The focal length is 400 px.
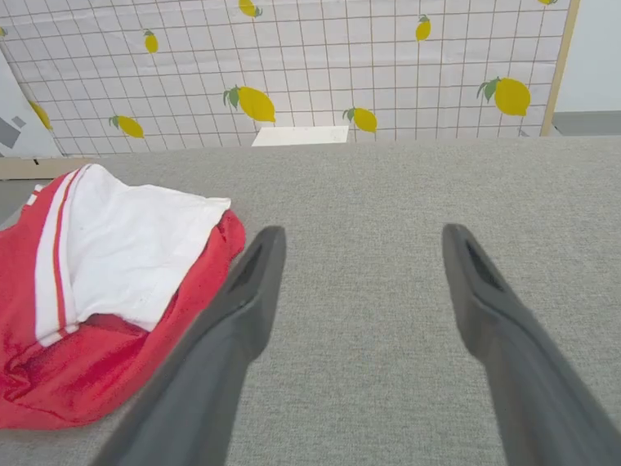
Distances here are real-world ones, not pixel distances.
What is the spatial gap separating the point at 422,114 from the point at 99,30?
765 mm

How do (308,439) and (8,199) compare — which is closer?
(308,439)

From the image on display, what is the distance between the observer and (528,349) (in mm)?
73

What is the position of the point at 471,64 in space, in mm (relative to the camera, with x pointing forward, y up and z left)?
(834, 373, -352)

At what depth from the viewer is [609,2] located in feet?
2.801

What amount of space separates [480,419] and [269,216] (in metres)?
0.225

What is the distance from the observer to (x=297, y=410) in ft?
0.738

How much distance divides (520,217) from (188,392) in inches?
12.22

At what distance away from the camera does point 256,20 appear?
0.845 metres

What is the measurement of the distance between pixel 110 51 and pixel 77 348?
3.000ft

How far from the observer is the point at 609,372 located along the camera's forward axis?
0.209m

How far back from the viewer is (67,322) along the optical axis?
24.3 centimetres

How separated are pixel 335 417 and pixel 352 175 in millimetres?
236

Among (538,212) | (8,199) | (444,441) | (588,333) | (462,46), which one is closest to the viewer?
(444,441)

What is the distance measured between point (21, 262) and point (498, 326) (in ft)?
0.919

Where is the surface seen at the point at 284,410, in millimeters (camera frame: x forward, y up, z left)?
(226, -97, 14)

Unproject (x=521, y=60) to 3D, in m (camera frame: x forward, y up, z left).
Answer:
(0.809, 0.376, -0.457)

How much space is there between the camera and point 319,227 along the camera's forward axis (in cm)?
33.3

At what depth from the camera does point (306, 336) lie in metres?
0.256

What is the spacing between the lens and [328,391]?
230 mm

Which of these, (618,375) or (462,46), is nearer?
(618,375)

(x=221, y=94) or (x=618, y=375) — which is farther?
(x=221, y=94)

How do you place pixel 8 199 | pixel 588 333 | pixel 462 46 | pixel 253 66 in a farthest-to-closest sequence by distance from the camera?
1. pixel 8 199
2. pixel 253 66
3. pixel 462 46
4. pixel 588 333
